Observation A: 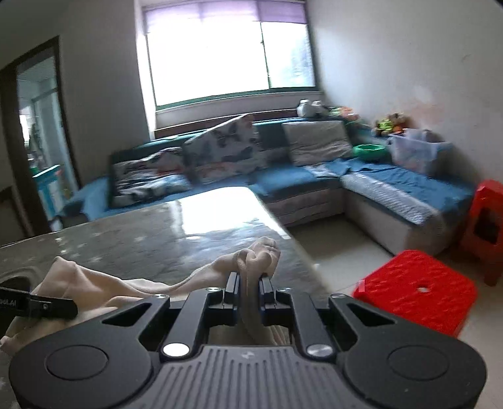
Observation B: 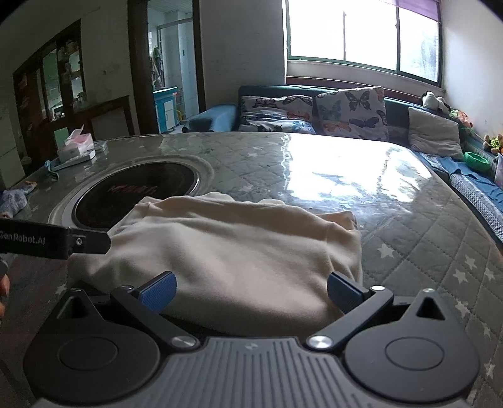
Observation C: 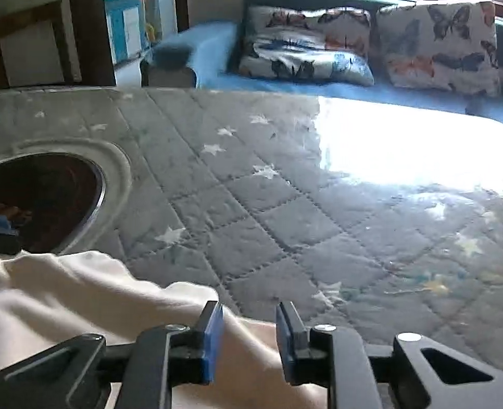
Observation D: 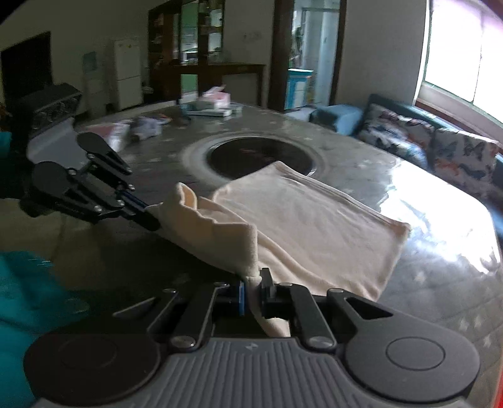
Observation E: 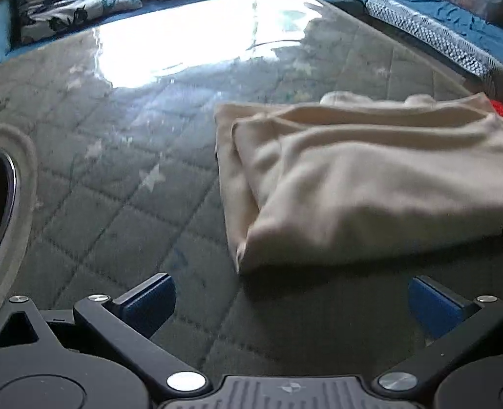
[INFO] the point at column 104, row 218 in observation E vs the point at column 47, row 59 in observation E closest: the point at column 104, row 218 in observation E
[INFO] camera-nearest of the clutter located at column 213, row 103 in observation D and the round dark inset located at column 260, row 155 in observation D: the round dark inset
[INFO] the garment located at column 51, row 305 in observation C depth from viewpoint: 0.2 m
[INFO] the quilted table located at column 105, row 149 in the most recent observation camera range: 0.3 m
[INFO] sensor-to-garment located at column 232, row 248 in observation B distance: 0.2 m
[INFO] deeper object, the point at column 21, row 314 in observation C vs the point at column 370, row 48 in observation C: the point at column 370, row 48 in observation C
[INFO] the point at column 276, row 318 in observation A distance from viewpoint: 0.1 m
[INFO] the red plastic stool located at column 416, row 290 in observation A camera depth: 0.5 m
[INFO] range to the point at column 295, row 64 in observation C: 1.6 m
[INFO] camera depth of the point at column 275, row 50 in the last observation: 0.4 m
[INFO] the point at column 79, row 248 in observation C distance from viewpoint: 0.3 m
